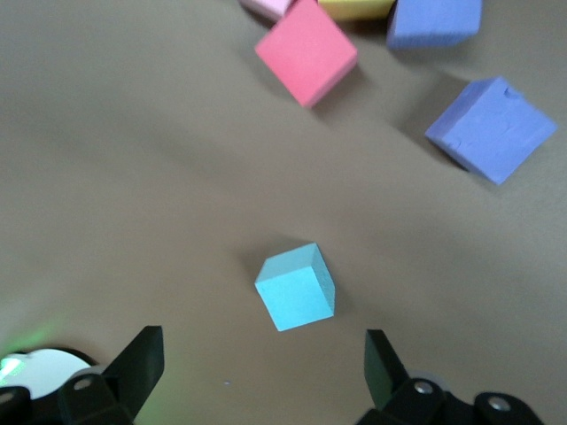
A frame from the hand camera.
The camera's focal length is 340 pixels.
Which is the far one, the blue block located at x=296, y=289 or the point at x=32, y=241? The point at x=32, y=241.
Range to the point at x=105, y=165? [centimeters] 39.0 centimeters.
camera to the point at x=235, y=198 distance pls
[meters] 0.380 meters.
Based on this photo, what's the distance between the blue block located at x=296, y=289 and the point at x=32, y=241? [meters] 0.353 meters.
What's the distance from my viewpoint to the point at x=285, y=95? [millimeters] 340 millimeters.
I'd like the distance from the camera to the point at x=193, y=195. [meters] 0.386 meters.
